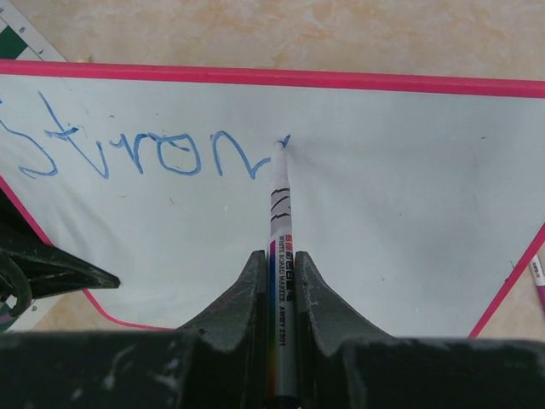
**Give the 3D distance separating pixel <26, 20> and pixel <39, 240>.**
Around 12.2 inches, point to point.

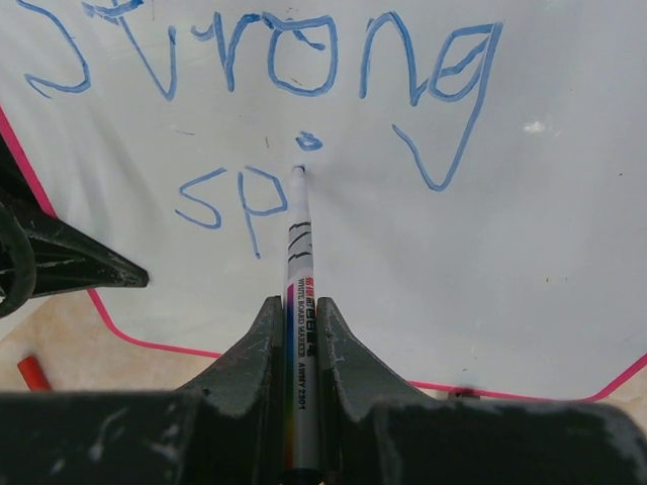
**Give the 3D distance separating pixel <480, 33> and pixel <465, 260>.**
Around 4.3 inches, point to point.

